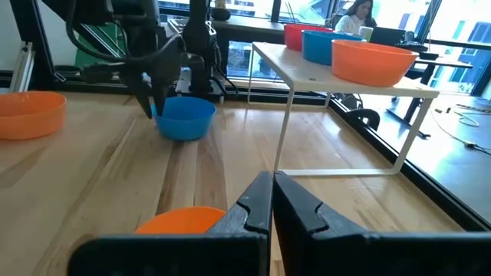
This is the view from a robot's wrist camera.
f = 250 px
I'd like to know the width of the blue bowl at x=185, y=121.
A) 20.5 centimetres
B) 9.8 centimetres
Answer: B) 9.8 centimetres
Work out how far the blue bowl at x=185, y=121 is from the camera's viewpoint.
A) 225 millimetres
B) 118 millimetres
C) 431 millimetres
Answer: C) 431 millimetres
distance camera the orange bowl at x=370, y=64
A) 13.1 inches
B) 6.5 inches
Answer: A) 13.1 inches
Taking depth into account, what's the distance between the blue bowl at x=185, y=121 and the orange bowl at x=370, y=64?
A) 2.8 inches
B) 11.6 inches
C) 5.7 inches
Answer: B) 11.6 inches
